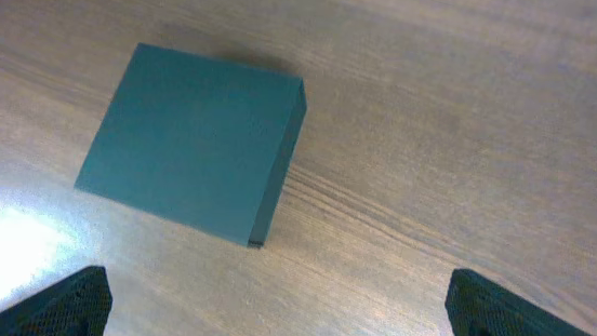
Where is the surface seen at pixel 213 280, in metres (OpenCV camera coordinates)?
(-0.100, 0.132, 0.411)

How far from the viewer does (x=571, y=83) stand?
429 millimetres

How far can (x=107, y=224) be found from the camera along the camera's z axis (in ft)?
1.437

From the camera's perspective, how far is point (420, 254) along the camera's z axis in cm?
39.9

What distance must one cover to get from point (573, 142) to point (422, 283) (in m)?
0.237

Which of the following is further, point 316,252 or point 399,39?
point 399,39

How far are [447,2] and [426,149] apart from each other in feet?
0.679

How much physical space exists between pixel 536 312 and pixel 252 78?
1.121ft

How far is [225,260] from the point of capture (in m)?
0.415

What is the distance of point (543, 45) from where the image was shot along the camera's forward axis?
1.452 ft

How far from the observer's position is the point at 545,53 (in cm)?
44.0

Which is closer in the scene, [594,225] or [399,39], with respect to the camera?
[594,225]

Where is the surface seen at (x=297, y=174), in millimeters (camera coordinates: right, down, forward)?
(-1, 8, 431)

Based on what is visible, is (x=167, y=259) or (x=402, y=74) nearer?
(x=167, y=259)

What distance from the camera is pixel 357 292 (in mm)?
395

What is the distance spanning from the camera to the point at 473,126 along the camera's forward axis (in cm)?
42.7

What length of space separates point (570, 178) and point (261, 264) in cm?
35.9

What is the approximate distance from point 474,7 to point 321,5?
0.652 feet

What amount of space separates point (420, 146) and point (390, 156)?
0.119 feet

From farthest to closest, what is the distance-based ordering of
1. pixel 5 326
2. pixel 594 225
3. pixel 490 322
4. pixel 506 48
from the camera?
pixel 506 48 → pixel 594 225 → pixel 490 322 → pixel 5 326

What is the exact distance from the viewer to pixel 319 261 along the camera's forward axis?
1.331ft

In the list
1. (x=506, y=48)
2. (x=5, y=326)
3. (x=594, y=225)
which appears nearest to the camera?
(x=5, y=326)

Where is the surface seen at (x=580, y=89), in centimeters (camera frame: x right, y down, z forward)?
(33.1, -9.3, 42.6)
